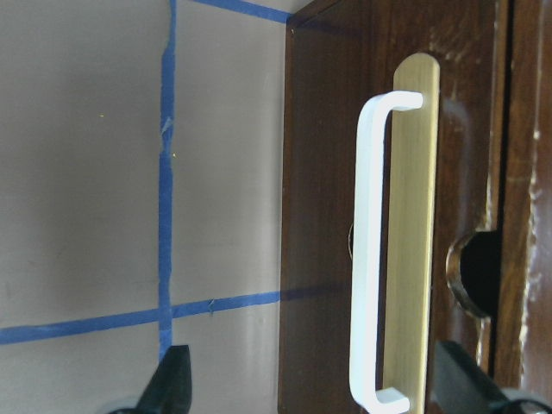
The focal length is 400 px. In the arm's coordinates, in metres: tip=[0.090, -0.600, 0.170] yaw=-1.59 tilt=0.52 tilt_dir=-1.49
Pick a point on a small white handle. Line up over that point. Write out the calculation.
Small white handle: at (384, 401)
Going straight down, the gripper lands at: (183, 270)
Offset right in the picture ~ 0.061 m
Offset up in the picture ~ -0.048 m
Picture right, in the arm's axes = (cos(yaw), sin(yaw)) = (cos(-1.59), sin(-1.59)) = (-0.019, -1.000)
Picture up, in the arm's axes = (-sin(yaw), cos(yaw)) = (1.000, -0.019)
Move = offset right * picture right + offset up * picture up = 0.061 * (-0.019, -1.000) + (-0.048) * (1.000, -0.019) = (-0.049, -0.060) m
Target = tip + move = (0.090, -0.600) + (-0.049, -0.060) = (0.041, -0.660) m
Distance to move = sqrt((-0.049)**2 + (-0.060)**2) = 0.077 m
Already lined up (within 0.02 m)? 0.077 >= 0.02, so no
